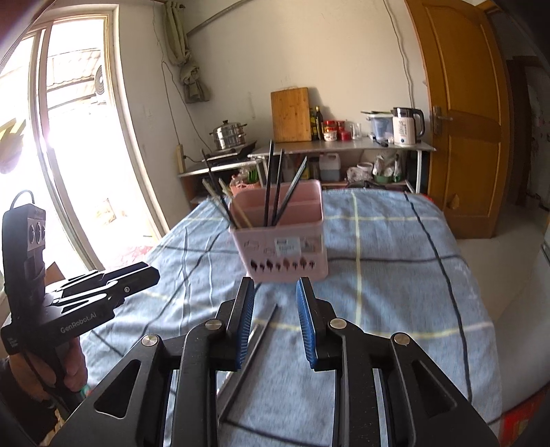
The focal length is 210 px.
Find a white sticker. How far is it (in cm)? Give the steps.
Position in the image: (285, 246)
Endpoints: (275, 247), (300, 246)
Span in the image = sqrt((300 - 275)^2 + (247 - 246)^2) = 25 px
Real span: about 3.8 cm
Depth = focal length * real span / span in the image = 210 * 3.8 / 25 = 31.9 cm
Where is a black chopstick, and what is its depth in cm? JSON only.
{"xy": [220, 197], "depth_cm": 32.6}
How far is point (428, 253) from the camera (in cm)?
32.2
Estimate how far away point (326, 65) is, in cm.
120.5
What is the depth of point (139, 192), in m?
1.352
